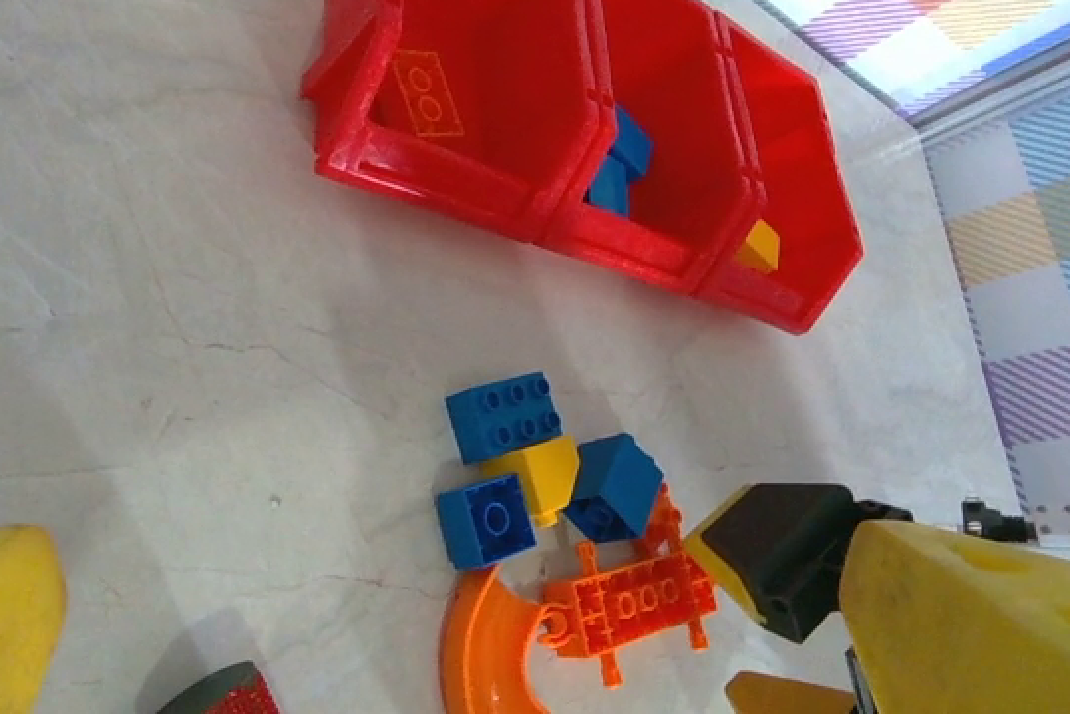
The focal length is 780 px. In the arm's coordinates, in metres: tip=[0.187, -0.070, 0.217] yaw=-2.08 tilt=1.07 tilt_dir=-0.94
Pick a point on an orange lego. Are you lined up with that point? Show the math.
Orange lego: at (599, 611)
Where the gripper would land if it went straight down: (47, 629)
Offset right in the image ≈ 0.218 m
Offset up in the image ≈ 0.009 m
Image right, in the arm's axes = (cos(yaw), sin(yaw)) = (cos(-2.08), sin(-2.08)) = (-0.487, -0.873)
Image up, in the arm's axes = (-sin(yaw), cos(yaw)) = (0.873, -0.487)
Move = offset right × image right + offset up × image up = 0.218 × (-0.487, -0.873) + 0.009 × (0.873, -0.487) = (-0.098, -0.195) m
Target = tip + move = (0.187, -0.070) + (-0.098, -0.195) = (0.089, -0.265) m
Length of the move = √((-0.098)² + (-0.195)²) = 0.218 m
Lined up (within 0.02 m)? 0.218 ≥ 0.02, so no
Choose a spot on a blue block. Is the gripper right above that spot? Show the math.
Blue block: at (484, 518)
Where the gripper would land if it went straight down: (47, 629)
Offset right in the image ≈ 0.154 m
Offset up in the image ≈ 0.044 m
Image right, in the arm's axes = (cos(yaw), sin(yaw)) = (cos(-2.08), sin(-2.08)) = (-0.487, -0.873)
Image up, in the arm's axes = (-sin(yaw), cos(yaw)) = (0.873, -0.487)
Move = offset right × image right + offset up × image up = 0.154 × (-0.487, -0.873) + 0.044 × (0.873, -0.487) = (-0.037, -0.156) m
Target = tip + move = (0.187, -0.070) + (-0.037, -0.156) = (0.150, -0.226) m
Length of the move = √((-0.037)² + (-0.156)²) = 0.160 m
Lined up (within 0.02 m)? 0.160 ≥ 0.02, so no
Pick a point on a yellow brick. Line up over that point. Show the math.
Yellow brick: at (545, 468)
Where the gripper would land if it went straight down: (47, 629)
Offset right in the image ≈ 0.182 m
Offset up in the image ≈ 0.066 m
Image right, in the arm's axes = (cos(yaw), sin(yaw)) = (cos(-2.08), sin(-2.08)) = (-0.487, -0.873)
Image up, in the arm's axes = (-sin(yaw), cos(yaw)) = (0.873, -0.487)
Move = offset right × image right + offset up × image up = 0.182 × (-0.487, -0.873) + 0.066 × (0.873, -0.487) = (-0.031, -0.191) m
Target = tip + move = (0.187, -0.070) + (-0.031, -0.191) = (0.156, -0.261) m
Length of the move = √((-0.031)² + (-0.191)²) = 0.193 m
Lined up before the move (within 0.02 m)? 0.193 ≥ 0.02, so no
